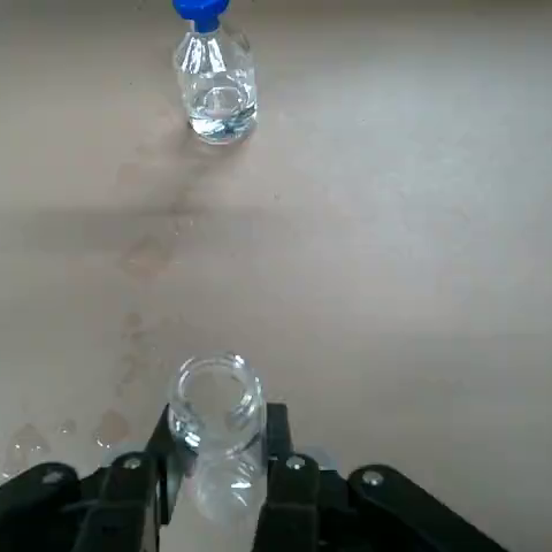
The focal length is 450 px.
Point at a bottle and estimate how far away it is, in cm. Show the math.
Position in the image: (215, 66)
Endpoints: (177, 71), (254, 71)
Span in pixels = 254 - 177 = 77 px
True span ≈ 5.6 cm
Depth = focal length × true span / span in pixels = 450 × 5.6 / 77 = 32.7 cm
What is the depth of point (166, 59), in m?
0.407
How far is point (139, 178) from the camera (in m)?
0.352
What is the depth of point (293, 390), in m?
0.272
